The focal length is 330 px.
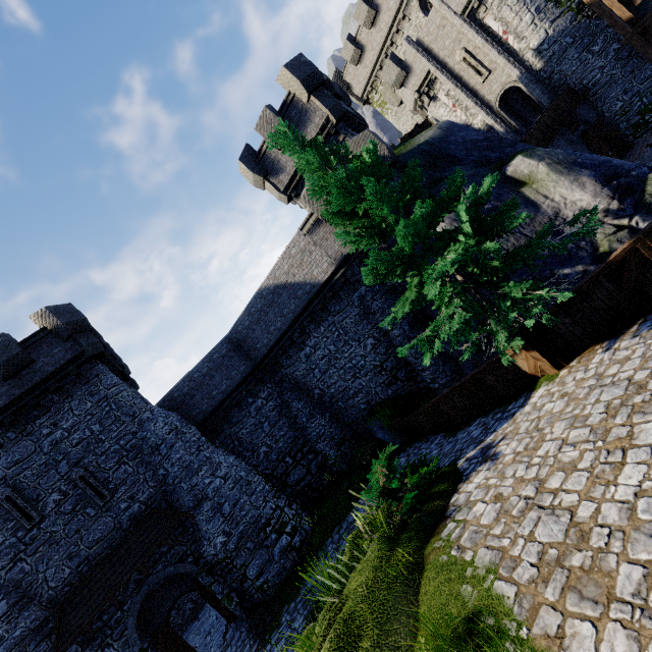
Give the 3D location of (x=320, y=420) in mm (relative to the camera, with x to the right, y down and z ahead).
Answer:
(-328, 5515, 19078)

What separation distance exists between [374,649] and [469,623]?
57.1 inches

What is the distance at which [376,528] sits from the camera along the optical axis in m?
6.46

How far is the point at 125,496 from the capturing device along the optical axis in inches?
592

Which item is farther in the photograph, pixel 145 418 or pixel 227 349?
pixel 227 349

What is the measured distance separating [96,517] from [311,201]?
16878 mm

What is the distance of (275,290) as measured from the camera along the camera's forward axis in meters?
17.4

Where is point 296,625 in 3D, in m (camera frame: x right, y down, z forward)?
(-1.00, 10.30, 11.23)

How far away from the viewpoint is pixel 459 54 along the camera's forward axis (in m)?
23.0

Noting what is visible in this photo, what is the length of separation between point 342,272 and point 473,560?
495 inches

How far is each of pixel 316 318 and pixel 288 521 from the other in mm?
10222

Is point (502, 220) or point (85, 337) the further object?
point (85, 337)

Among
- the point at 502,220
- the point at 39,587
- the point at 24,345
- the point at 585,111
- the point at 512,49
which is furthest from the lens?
the point at 512,49

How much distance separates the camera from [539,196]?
12195mm

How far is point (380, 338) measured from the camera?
1672 centimetres

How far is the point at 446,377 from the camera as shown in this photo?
565 inches

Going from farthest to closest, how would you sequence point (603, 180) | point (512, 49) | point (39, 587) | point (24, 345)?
point (512, 49), point (24, 345), point (39, 587), point (603, 180)

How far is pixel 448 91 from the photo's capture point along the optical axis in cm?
2500

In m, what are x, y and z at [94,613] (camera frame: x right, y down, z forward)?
(-9.00, 11.17, 12.66)

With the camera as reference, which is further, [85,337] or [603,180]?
[85,337]

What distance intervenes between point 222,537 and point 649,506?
52.3 ft

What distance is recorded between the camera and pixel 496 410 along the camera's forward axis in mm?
9367

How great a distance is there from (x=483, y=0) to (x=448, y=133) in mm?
12890
